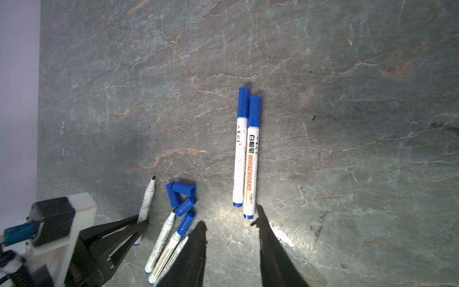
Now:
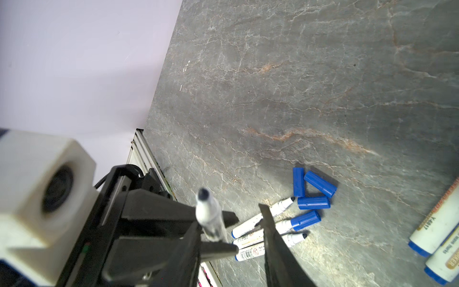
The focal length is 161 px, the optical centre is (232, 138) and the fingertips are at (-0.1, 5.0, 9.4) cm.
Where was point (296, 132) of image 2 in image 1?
[161, 156]
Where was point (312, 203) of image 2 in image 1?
[183, 207]
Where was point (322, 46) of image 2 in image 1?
[155, 85]
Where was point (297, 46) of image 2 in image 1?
[141, 88]
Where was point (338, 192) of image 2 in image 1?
[197, 189]
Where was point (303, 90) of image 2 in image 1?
[155, 121]
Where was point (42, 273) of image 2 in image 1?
out of view
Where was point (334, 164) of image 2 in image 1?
[189, 169]
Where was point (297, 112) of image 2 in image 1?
[157, 140]
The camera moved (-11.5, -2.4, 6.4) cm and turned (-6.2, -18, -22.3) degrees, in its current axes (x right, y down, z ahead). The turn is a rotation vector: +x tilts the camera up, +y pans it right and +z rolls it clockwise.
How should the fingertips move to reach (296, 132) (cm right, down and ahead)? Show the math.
In image 1: (161, 156)
Lens distortion: small
Corrected for the turn = (161, 156) rotated by (6.2, 18, 22.3) degrees = (216, 121)
Shift in x = 216 - 296 = -80 px
Pixels from centre = 216 - 232 = -16 px
Depth = (focal length * move right - pixels from centre * move ahead) / shift = (161 * (-11.5) - (-16) * 6.4) / (-80) = (-1851.5 - (-102.4)) / (-80) = -1749.1 / (-80) = 21.9 cm
Right of the camera ~ 8.6 cm
Down from the camera ~ -0.7 cm
From the fingertips = (right, down, depth) - fingertips = (8.6, -0.7, 21.9) - (-0.1, 5.0, 9.4) = (8.7, -5.7, 12.5) cm
Would the fingertips close on that exact spot? no
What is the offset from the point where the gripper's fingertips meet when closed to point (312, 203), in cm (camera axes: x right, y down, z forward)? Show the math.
In image 1: (183, 207)
Lens distortion: small
Corrected for the turn = (183, 207) rotated by (6.2, 18, 22.3) degrees = (218, 172)
Shift in x = 218 - 312 = -94 px
Pixels from centre = 218 - 232 = -14 px
Depth = (focal length * move right - pixels from centre * move ahead) / shift = (161 * (-11.5) - (-14) * 6.4) / (-94) = (-1851.5 - (-89.6)) / (-94) = -1761.9 / (-94) = 18.7 cm
Right of the camera ~ 9.3 cm
Down from the camera ~ 7.1 cm
From the fingertips = (right, down, depth) - fingertips = (9.3, 7.1, 18.7) - (-0.1, 5.0, 9.4) = (9.4, 2.1, 9.3) cm
Would the fingertips close on that exact spot? no
